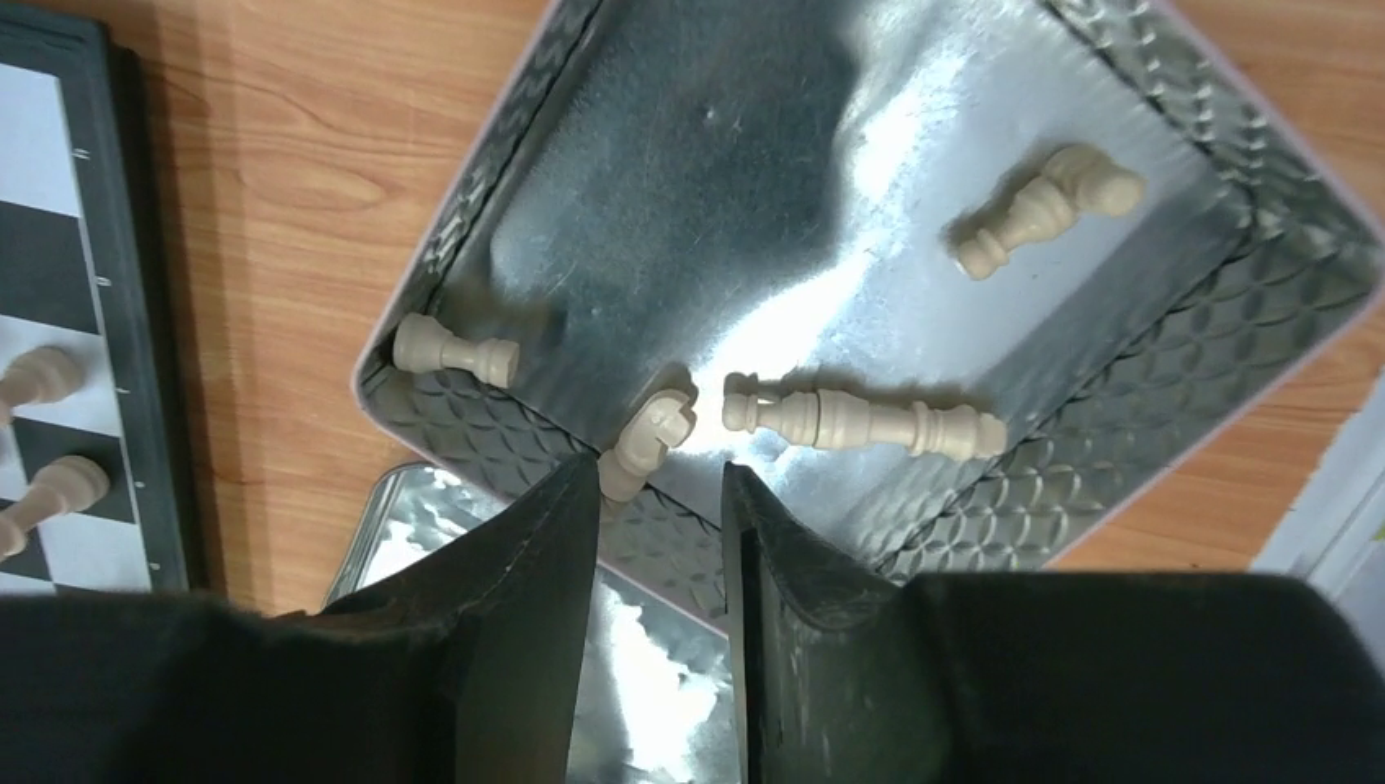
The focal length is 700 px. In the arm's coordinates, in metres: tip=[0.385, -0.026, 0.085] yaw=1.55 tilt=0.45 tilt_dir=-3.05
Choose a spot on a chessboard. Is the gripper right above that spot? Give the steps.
Chessboard: at (84, 302)
Going straight down, the gripper lands at: (680, 353)
Error right in the image ~ -0.170 m
Error up in the image ~ 0.020 m
Image right, in the arm's axes = (cos(yaw), sin(yaw)) = (cos(1.55), sin(1.55)) = (0.021, 1.000)
Image up, in the arm's axes = (-sin(yaw), cos(yaw)) = (-1.000, 0.021)
Move = error right * image right + error up * image up = -0.170 * (0.021, 1.000) + 0.020 * (-1.000, 0.021) = (-0.024, -0.170) m
Target = tip + move = (0.385, -0.026) + (-0.024, -0.170) = (0.361, -0.196) m
Distance to move = sqrt((-0.024)**2 + (-0.170)**2) = 0.172 m
Lined up (within 0.02 m)? 0.172 >= 0.02, so no
